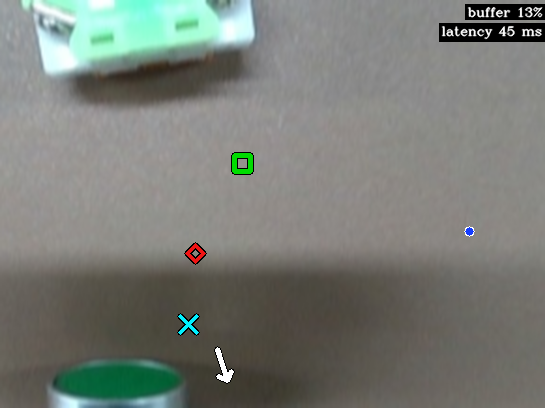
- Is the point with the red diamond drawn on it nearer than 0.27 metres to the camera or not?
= yes
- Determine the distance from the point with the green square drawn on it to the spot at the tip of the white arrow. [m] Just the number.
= 0.045
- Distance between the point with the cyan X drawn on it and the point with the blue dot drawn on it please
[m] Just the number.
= 0.060
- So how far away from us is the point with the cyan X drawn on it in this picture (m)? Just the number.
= 0.149
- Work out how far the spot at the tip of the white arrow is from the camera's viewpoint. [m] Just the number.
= 0.151
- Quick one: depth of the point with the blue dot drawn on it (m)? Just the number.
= 0.155
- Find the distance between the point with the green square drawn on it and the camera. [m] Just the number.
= 0.147
